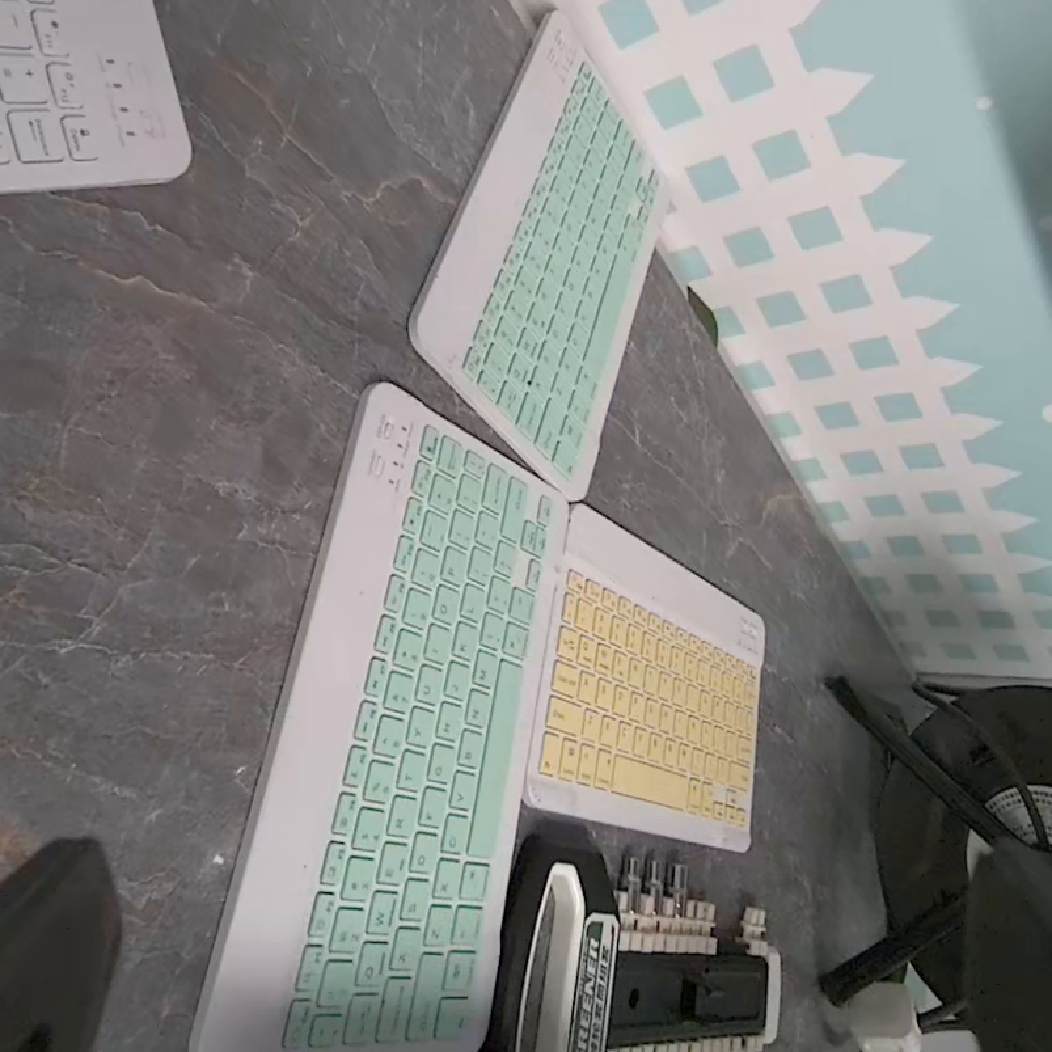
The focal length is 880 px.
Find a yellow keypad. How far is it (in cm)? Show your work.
Pixel: (655, 696)
Endpoints: (631, 796), (676, 627)
Apparent span = √((676 − 631)² + (796 − 627)²) = 175 px
Physical span ≈ 9.9 cm
Depth = focal length × physical span / apparent span = 880 × 9.9 / 175 = 49.8 cm
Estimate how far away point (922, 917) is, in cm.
63.3
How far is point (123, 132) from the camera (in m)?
0.311
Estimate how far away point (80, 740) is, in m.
0.279
